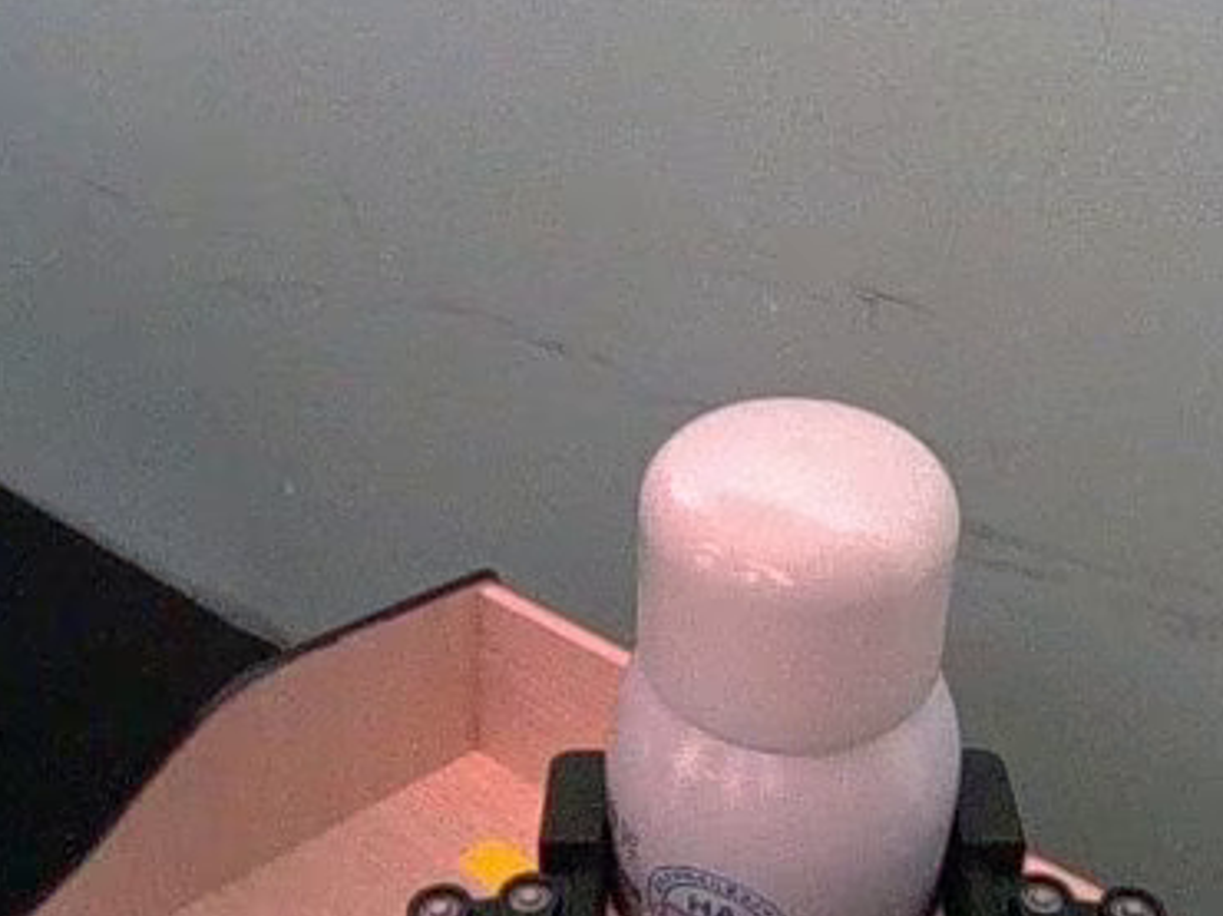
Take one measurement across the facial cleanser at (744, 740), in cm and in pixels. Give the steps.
Actual size ≈ 3.8 cm
Endpoints: (616, 740), (960, 740)
Apparent size = 960 - 616 = 344 px
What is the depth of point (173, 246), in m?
0.567
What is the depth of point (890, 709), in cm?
13.2
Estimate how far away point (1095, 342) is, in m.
0.328
